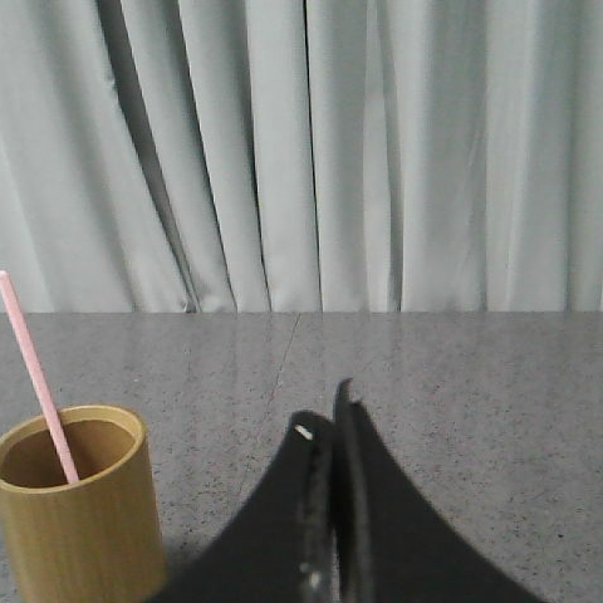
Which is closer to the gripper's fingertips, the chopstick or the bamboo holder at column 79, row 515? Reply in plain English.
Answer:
My pick is the bamboo holder.
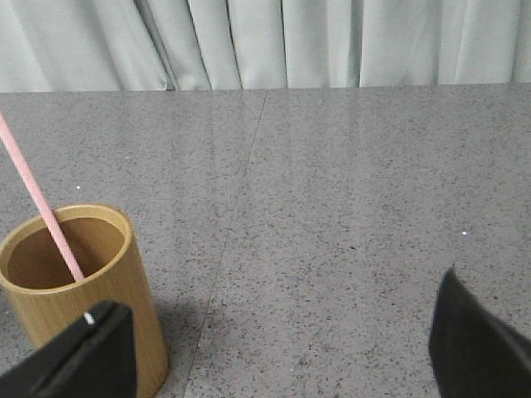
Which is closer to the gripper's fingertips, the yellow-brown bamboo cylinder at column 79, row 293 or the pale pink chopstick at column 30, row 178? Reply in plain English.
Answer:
My pick is the yellow-brown bamboo cylinder.
